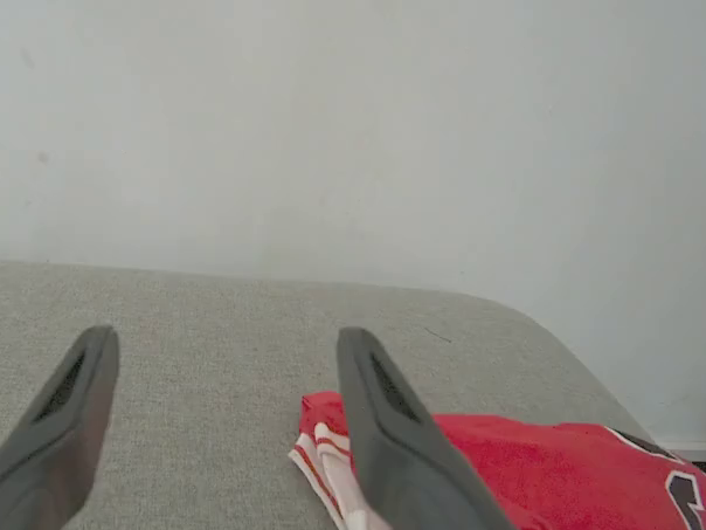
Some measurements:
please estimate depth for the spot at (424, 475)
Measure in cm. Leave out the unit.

7.7

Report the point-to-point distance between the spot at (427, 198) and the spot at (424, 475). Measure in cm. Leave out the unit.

51.6

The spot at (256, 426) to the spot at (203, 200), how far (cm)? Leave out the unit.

29.3

